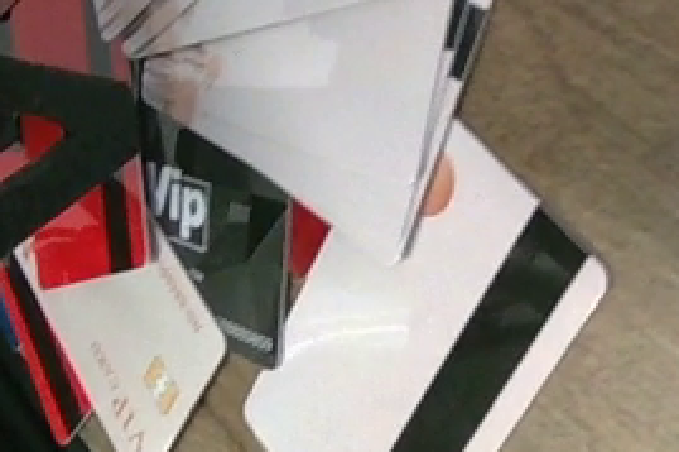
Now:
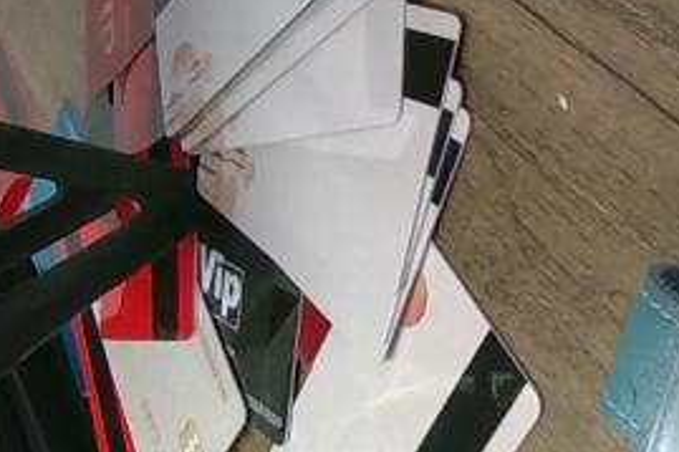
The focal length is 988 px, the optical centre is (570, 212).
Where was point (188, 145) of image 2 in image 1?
[131, 47]
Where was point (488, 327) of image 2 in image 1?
[535, 202]
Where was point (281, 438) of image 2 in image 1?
[272, 361]
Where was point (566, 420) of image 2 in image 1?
[641, 290]
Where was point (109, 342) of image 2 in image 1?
[42, 285]
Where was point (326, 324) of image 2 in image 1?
[324, 227]
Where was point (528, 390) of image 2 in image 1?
[591, 264]
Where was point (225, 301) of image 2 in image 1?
[186, 221]
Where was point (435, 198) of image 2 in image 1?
[456, 72]
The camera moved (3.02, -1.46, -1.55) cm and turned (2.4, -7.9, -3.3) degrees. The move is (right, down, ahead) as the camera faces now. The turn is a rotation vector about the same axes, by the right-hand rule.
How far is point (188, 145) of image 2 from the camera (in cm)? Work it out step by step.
In image 1: (131, 47)
Lens distortion: small
Without the rotation = (131, 47) rotated by (-2.4, 7.9, 3.3) degrees = (296, 76)
Parallax in x = 296 - 188 = 108 px
Pixels from centre = 296 - 570 = -274 px
Depth = (focal length × move right - pixels from centre × move ahead) / parallax = (988 × 3.02 - (-274) × (-1.55)) / 108 = (2983.76 - 424.7) / 108 = 2559.06 / 108 = 23.7 cm
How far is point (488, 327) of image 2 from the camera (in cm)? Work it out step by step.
In image 1: (535, 202)
Lens distortion: small
Without the rotation = (535, 202) rotated by (-2.4, 7.9, 3.3) degrees = (671, 245)
Parallax in x = 671 - 488 = 183 px
Pixels from centre = 671 - 570 = 101 px
Depth = (focal length × move right - pixels from centre × move ahead) / parallax = (988 × 3.02 - 101 × (-1.55)) / 183 = (2983.76 - (-156.55)) / 183 = 3140.31 / 183 = 17.2 cm
